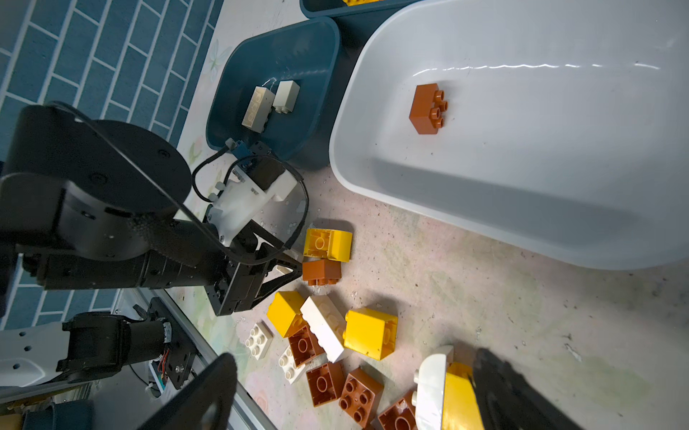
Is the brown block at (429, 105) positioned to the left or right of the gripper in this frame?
Right
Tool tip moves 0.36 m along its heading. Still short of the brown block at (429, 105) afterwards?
Nope
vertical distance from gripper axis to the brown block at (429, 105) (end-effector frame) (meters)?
Up 0.079 m
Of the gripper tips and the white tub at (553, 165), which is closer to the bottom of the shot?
The gripper tips
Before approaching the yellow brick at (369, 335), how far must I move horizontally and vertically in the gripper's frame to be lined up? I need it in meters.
Right 0.019 m / down 0.091 m
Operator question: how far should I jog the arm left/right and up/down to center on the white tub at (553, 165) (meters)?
Right 0.162 m / up 0.042 m
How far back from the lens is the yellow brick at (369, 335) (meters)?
0.215 m
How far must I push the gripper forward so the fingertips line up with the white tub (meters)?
0.127 m
